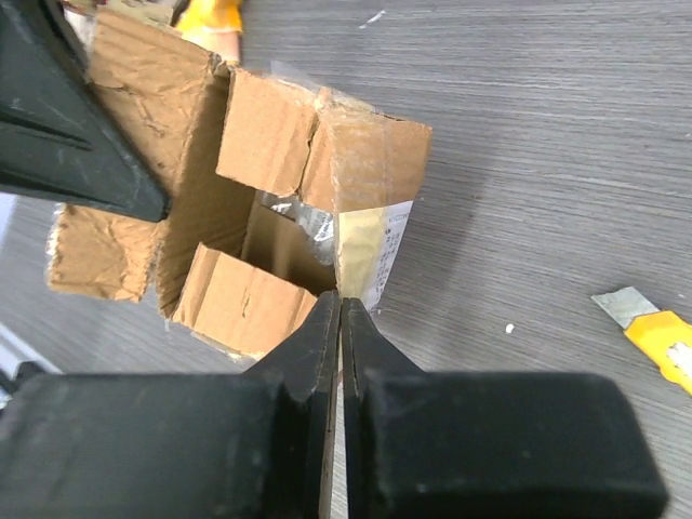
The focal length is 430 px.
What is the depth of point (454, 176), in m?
0.265
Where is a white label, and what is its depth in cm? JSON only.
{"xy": [397, 213], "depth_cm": 16.9}
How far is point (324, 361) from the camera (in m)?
0.089
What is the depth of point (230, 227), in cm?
22.9
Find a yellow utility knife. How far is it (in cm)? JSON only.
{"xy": [656, 332], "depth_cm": 19.9}
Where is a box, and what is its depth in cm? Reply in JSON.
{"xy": [227, 137], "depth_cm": 16.6}
